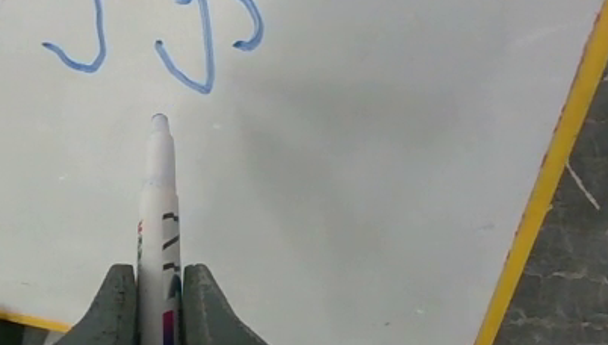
is the camera less than 100 millimetres away from the spot at (345, 223)
Yes or no? No
If I drew a straight line from the spot at (319, 336) to the spot at (268, 97), how long would it be? Give it in mm. A rough figure will do. Digits only. 110
What depth does the camera see the spot at (350, 336) at? Give it in mm. A rough figure will do. Digits only. 266
From the camera's viewpoint, is the spot at (319, 336) closer in than the spot at (268, 97)? Yes or no? No
which one closer to camera, the spot at (171, 109) or the spot at (378, 327)? spot at (171, 109)
how far apart the spot at (350, 336) and the spot at (171, 109)
Give it in mm. A rough figure will do. Digits only. 118
How far is the spot at (232, 74) from where the picture was taken? Give it in mm. A rough figure will do. Digits only. 206
Please determine how far apart the spot at (232, 74) and the spot at (378, 327) are. Give it in mm. A rough figure will do. Digits only. 117
